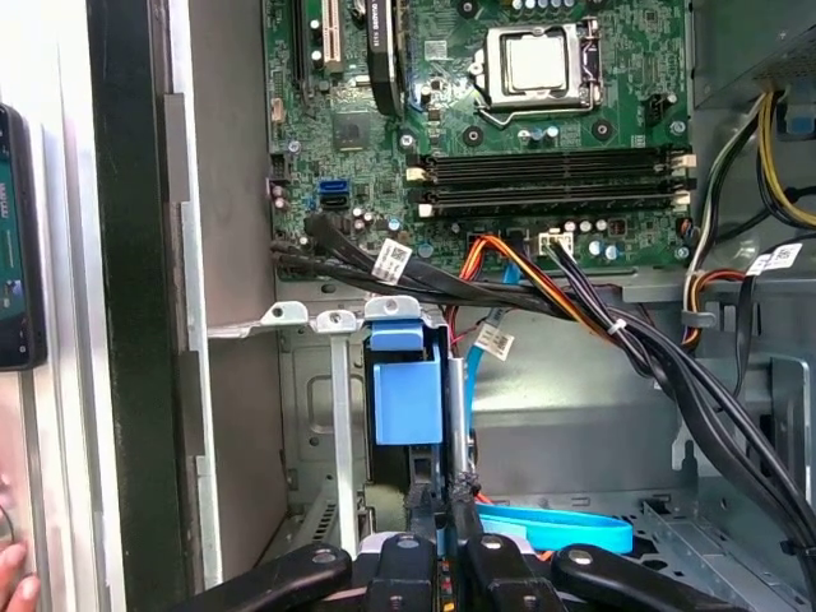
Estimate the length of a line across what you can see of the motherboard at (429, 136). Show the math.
Real size: about 24.5 cm
Opposite edges: (269, 136), (689, 136)
Size in pixels = 689 - 269 = 420 px
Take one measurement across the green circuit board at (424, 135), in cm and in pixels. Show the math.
Real size: about 24.5 cm
Opposite edges: (269, 135), (689, 135)
Size in pixels = 689 - 269 = 420 px
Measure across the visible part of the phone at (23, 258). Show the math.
Real size: about 15.7 cm
Opposite edges: (23, 120), (23, 369)
Size in pixels = 369 - 120 = 249 px
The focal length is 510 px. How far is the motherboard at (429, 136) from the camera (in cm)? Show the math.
Depth = focal length * real size / size in pixels = 510 * 24.5 / 420 = 29.8 cm
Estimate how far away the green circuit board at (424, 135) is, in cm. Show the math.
Depth = focal length * real size / size in pixels = 510 * 24.5 / 420 = 29.8 cm
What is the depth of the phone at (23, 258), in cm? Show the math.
Depth = focal length * real size / size in pixels = 510 * 15.7 / 249 = 32.2 cm
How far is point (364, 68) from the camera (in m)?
0.29
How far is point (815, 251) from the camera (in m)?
0.22
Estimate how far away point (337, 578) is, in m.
0.10
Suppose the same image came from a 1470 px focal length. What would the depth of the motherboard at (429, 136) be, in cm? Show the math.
Depth = focal length * real size / size in pixels = 1470 * 24.5 / 420 = 85.8 cm
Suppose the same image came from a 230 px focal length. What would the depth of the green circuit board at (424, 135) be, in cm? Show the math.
Depth = focal length * real size / size in pixels = 230 * 24.5 / 420 = 13.4 cm
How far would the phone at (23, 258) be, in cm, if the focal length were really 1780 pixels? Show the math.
Depth = focal length * real size / size in pixels = 1780 * 15.7 / 249 = 112.2 cm
